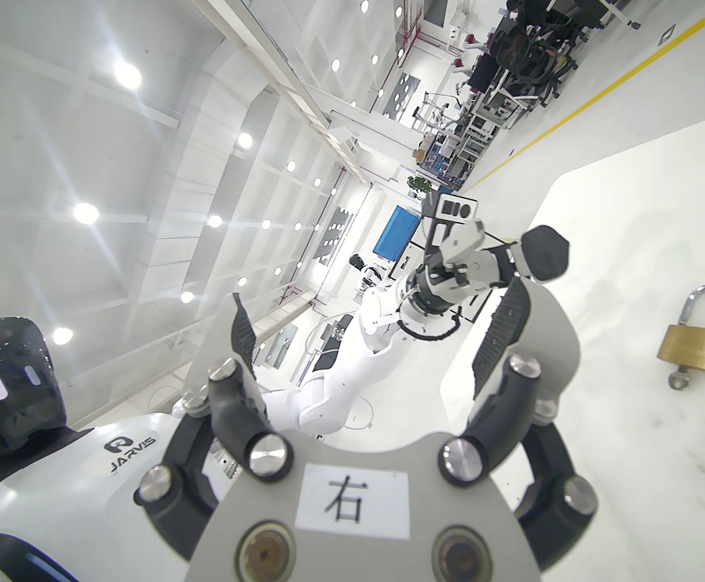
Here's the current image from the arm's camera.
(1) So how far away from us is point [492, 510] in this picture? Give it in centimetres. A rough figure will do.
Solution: Approx. 6 cm
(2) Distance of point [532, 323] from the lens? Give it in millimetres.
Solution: Approx. 101 mm
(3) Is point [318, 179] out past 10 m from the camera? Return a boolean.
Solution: False
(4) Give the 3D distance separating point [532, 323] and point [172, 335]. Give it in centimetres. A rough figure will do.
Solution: Approx. 643 cm
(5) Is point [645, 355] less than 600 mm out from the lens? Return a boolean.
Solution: True
